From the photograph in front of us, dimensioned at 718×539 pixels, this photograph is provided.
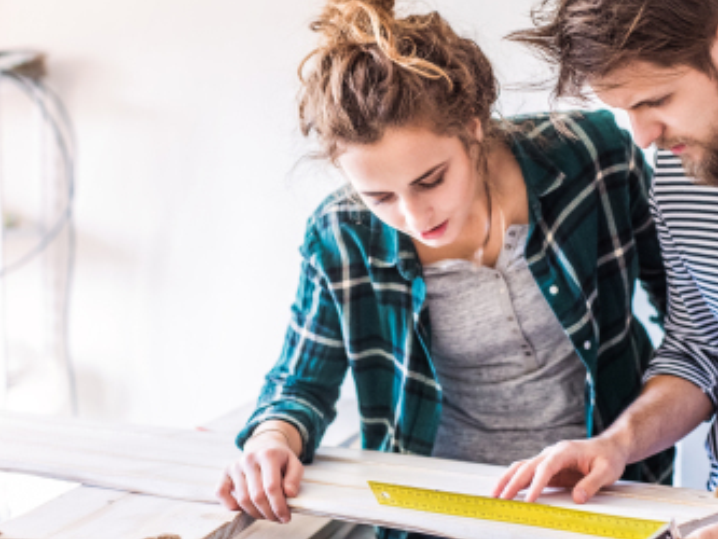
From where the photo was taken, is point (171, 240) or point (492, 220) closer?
point (492, 220)

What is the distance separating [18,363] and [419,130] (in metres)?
2.50

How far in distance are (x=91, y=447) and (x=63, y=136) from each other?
6.74ft

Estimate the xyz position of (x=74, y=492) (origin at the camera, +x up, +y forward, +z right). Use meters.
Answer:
(-0.27, 1.29, -0.34)

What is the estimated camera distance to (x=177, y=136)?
324cm

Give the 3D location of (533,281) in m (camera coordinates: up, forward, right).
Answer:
(-0.02, 1.38, 0.24)

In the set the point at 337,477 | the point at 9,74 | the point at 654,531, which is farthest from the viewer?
the point at 9,74

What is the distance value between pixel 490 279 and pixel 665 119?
15.0 inches

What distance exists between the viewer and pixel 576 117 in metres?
1.45

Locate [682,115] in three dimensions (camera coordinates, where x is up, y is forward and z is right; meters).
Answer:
(0.16, 1.07, 0.35)

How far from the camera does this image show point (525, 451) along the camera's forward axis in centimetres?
144

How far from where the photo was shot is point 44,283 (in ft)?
11.0

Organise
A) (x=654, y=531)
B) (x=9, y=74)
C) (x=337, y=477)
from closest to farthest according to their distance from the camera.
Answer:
(x=654, y=531) < (x=337, y=477) < (x=9, y=74)

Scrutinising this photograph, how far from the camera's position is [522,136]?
1.42 metres

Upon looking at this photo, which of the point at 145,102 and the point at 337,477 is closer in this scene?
the point at 337,477

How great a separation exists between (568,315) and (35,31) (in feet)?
8.11

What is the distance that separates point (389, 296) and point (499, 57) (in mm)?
1695

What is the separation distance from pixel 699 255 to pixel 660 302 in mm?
290

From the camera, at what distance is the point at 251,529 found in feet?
4.65

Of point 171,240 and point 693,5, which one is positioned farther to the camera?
point 171,240

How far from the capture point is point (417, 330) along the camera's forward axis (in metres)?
1.40

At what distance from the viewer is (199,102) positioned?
3.22m

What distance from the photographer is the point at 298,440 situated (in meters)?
1.32
